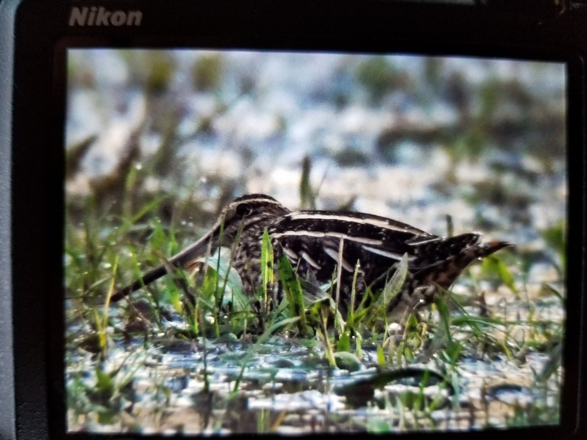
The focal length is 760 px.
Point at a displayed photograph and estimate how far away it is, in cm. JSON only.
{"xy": [313, 241], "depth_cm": 9.6}
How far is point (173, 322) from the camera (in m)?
0.096
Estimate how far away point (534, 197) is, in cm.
9.9
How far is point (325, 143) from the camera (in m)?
0.096
